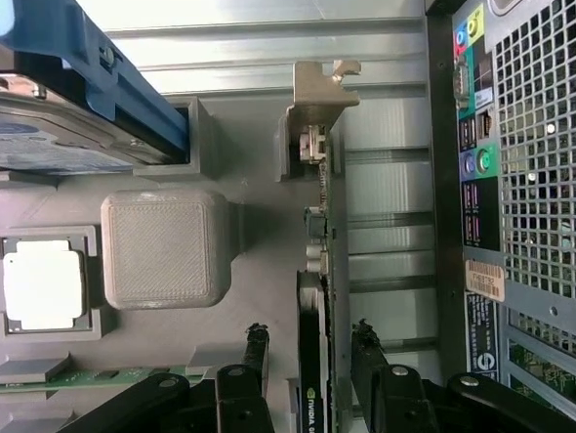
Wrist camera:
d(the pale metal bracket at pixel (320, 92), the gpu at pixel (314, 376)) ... 0.11 metres
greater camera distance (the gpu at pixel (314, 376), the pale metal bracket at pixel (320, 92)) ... the gpu
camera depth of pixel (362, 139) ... 0.24 metres
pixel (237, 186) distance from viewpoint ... 0.23 metres
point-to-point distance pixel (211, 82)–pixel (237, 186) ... 0.07 metres
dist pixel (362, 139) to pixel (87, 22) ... 0.17 metres
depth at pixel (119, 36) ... 0.23 metres
